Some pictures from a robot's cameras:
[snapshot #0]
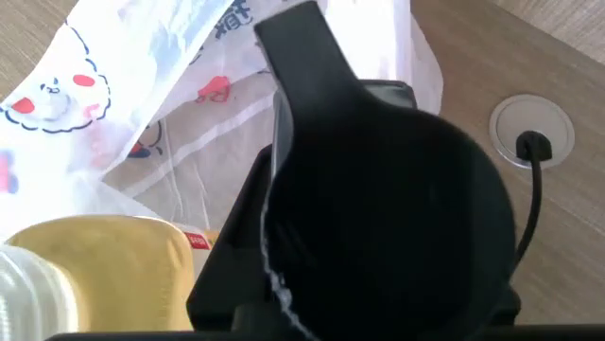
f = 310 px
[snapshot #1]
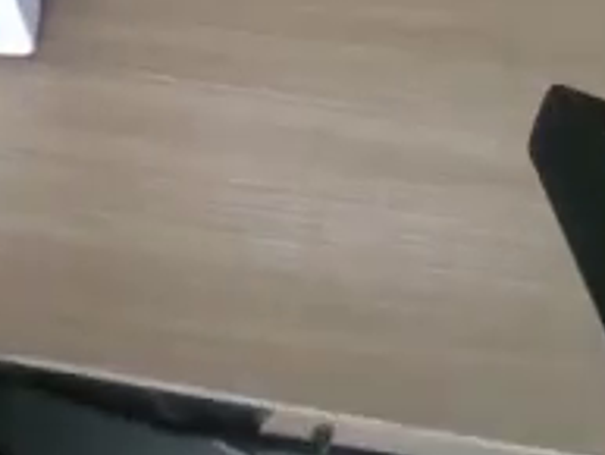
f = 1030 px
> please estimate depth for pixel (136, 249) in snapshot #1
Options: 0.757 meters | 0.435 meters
0.435 meters
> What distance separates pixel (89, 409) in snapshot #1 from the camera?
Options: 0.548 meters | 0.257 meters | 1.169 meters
1.169 meters
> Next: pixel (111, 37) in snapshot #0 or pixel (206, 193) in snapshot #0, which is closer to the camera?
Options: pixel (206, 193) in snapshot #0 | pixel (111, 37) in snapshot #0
pixel (111, 37) in snapshot #0
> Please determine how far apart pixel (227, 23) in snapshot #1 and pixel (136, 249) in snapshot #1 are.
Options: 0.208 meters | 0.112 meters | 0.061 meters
0.112 meters
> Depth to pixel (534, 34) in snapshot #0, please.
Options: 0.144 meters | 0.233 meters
0.233 meters
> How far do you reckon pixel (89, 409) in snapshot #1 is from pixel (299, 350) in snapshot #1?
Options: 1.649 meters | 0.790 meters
0.790 meters
